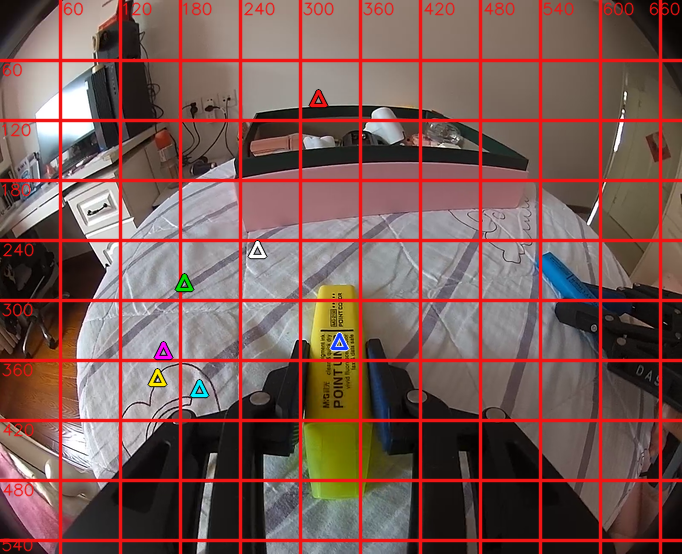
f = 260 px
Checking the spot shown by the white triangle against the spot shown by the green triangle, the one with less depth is the spot shown by the green triangle.
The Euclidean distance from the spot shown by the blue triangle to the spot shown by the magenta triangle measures 9.6cm.
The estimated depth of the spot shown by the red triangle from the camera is 103.7cm.
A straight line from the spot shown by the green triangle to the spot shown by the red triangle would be 124.2cm long.
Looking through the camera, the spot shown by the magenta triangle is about 11.7cm away.
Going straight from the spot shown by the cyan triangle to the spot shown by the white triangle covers 10.3cm.
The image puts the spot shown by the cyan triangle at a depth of 10.5cm.
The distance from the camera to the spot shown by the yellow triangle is 10.6cm.
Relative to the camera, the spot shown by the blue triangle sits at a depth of 11.2cm.
